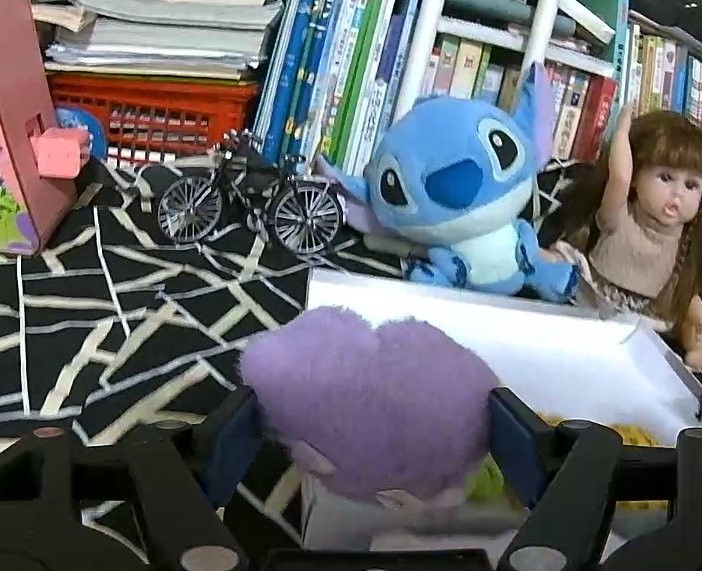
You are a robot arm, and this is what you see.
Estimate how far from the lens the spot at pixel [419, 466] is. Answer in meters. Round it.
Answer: 0.13 meters.
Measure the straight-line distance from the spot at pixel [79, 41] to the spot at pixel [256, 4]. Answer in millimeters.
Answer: 177 millimeters.
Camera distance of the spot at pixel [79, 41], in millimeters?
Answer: 453 millimeters.
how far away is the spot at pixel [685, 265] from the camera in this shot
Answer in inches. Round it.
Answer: 19 inches.
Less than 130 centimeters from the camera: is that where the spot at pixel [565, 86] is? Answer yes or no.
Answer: Yes.
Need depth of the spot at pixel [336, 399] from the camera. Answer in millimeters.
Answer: 131 millimeters.
